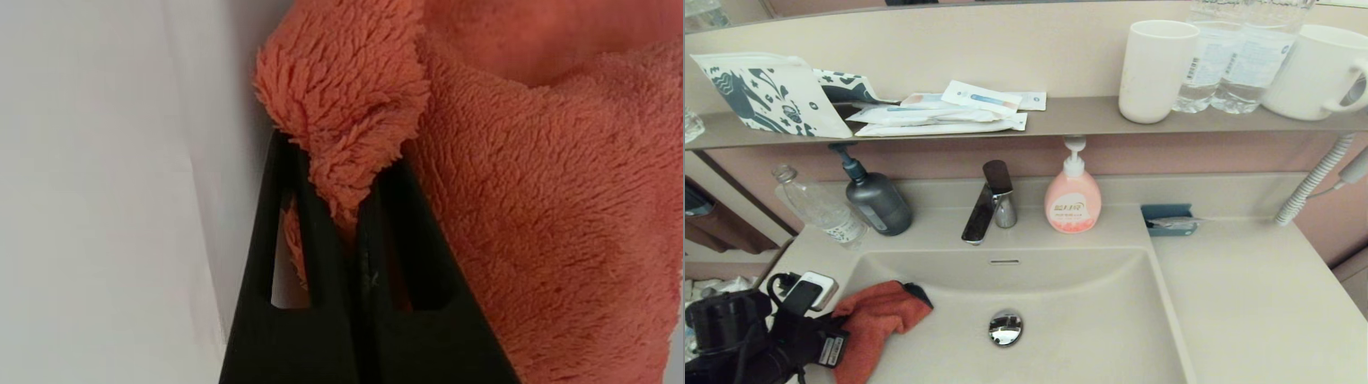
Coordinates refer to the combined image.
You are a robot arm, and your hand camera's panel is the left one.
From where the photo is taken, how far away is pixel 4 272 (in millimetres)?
212

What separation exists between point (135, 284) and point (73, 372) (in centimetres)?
4.5

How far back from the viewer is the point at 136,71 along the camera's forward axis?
0.624 feet

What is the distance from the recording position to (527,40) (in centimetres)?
16.4

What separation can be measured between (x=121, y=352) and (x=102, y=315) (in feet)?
0.049

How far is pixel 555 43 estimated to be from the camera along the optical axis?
6.54 inches

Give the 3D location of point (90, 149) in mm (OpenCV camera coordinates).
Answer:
(-89, -15, 197)

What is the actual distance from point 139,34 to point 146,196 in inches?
2.18

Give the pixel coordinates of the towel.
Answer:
[548,186]

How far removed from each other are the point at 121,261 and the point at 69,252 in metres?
0.022

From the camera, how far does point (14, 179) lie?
0.207m

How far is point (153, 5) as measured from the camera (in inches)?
7.36

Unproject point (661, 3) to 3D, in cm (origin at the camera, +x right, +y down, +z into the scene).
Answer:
(9.2, -5.5, 17.5)

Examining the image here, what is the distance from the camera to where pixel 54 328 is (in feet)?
0.684

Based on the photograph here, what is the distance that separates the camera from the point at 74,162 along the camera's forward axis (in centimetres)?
19.9
